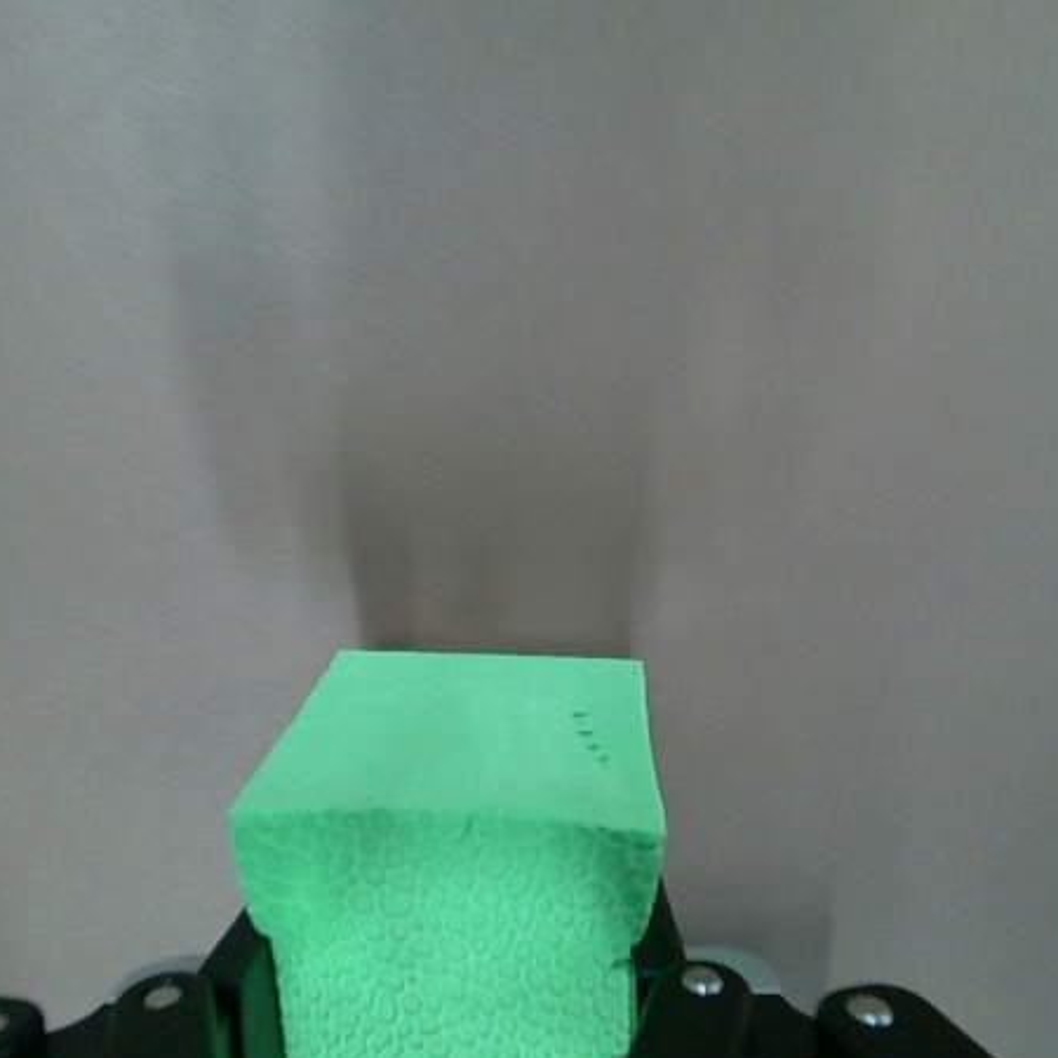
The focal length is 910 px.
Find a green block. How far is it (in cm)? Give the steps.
Pixel: (447, 833)
Edge pixels: (245, 889), (654, 889)
Apparent size = 654 - 245 = 409 px
Actual size ≈ 5.6 cm
Depth = focal length × actual size / apparent size = 910 × 5.6 / 409 = 12.5 cm
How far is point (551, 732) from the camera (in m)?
0.144
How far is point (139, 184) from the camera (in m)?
0.177
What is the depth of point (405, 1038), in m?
0.125
